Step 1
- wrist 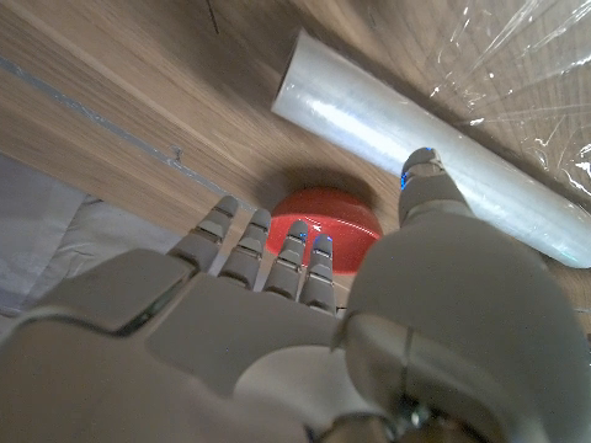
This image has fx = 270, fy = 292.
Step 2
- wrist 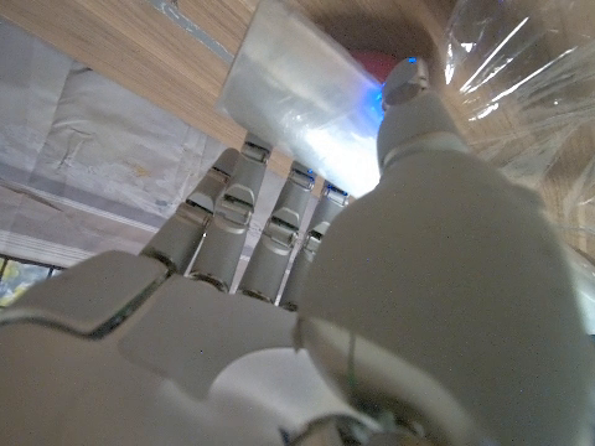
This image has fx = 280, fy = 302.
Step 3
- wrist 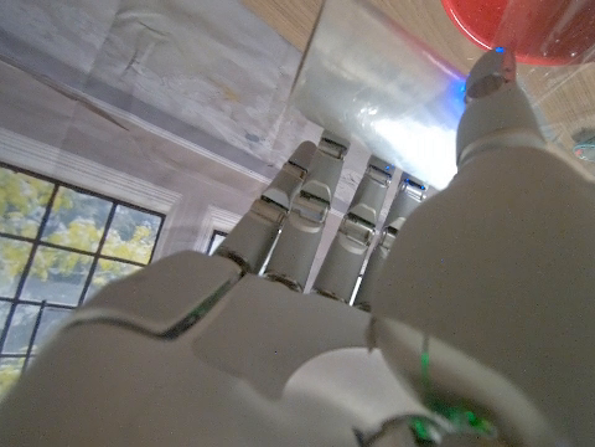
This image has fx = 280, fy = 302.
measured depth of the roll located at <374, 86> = 10 centimeters
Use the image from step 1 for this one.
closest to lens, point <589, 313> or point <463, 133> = point <463, 133>
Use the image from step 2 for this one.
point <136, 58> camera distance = 35 centimeters
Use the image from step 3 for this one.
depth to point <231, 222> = 44 centimeters
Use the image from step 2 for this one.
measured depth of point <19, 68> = 35 centimeters
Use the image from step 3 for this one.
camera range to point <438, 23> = 28 centimeters
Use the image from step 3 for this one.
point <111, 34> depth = 37 centimeters
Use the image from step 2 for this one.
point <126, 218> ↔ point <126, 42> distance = 25 centimeters
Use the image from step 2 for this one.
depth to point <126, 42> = 32 centimeters
